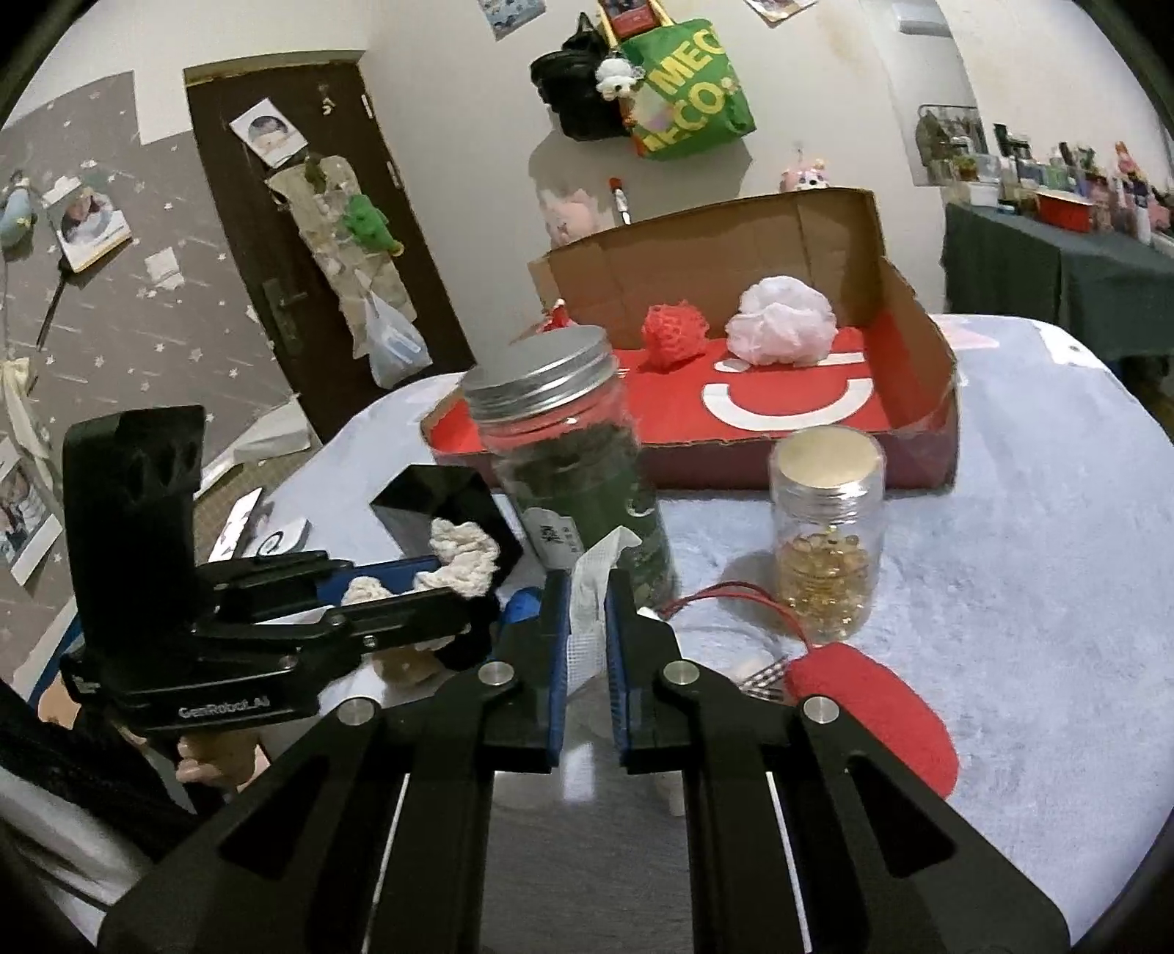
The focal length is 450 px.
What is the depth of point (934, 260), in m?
0.93
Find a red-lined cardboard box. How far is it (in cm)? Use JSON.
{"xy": [711, 419], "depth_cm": 31.7}
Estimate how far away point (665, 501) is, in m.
0.26
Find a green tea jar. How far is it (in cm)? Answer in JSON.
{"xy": [548, 402], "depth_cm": 13.9}
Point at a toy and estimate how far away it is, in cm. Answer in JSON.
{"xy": [572, 216], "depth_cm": 127.3}
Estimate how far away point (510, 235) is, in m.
1.48
